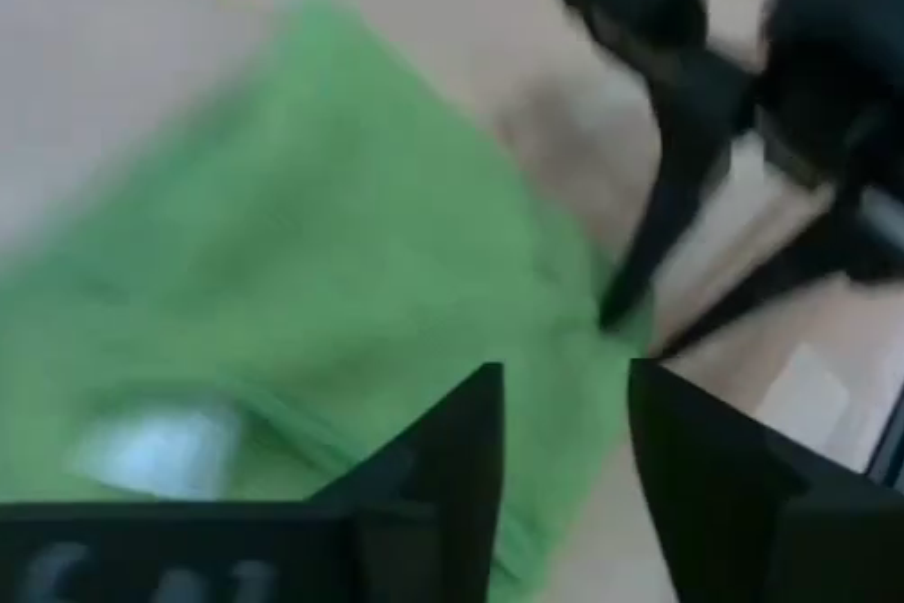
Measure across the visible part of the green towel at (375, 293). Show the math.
Physical size ≈ 16.2 cm
Endpoints: (26, 251), (593, 320)
Apparent size = √((593 − 26)² + (320 − 251)²) = 571 px
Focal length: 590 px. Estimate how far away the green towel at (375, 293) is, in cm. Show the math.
Depth = focal length × physical size / apparent size = 590 × 16.2 / 571 = 16.7 cm
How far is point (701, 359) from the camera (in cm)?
22.6
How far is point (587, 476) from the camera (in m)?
0.186
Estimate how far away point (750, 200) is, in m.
0.276
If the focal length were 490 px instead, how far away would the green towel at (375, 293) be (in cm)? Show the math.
Depth = focal length × physical size / apparent size = 490 × 16.2 / 571 = 13.9 cm
